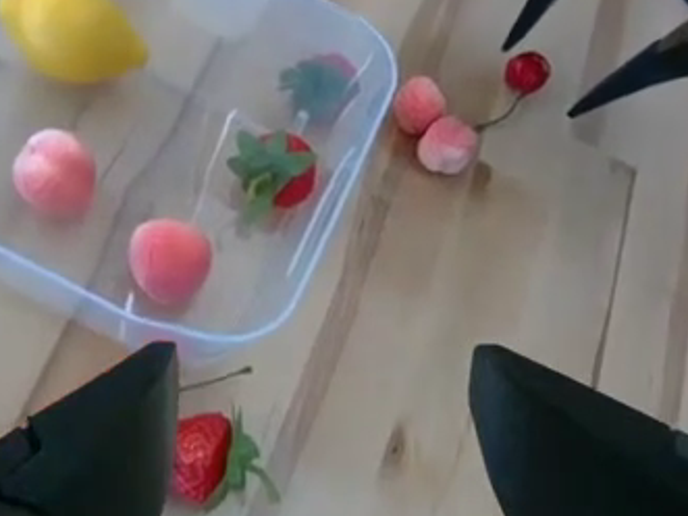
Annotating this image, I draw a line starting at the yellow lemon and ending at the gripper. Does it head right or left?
Right.
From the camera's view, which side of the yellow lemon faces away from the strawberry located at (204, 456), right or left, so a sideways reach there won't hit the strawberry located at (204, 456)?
Left.
